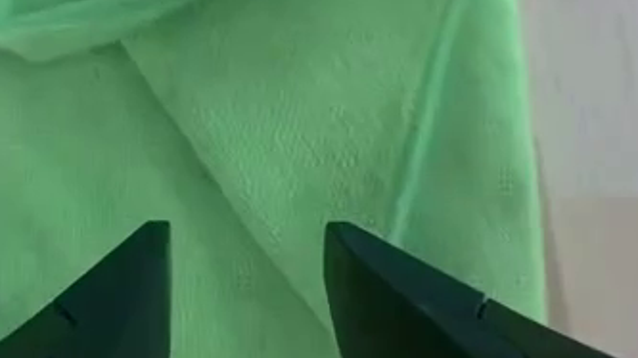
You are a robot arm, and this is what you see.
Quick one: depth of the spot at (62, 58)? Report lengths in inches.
7.7 inches
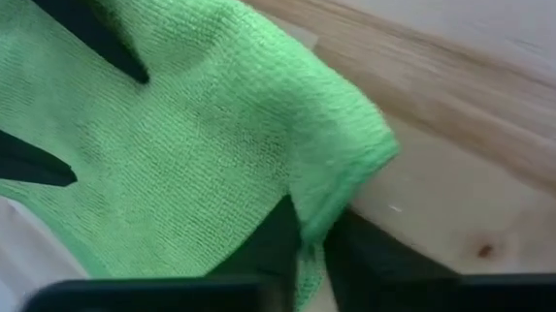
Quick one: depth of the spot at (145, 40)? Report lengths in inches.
4.8 inches
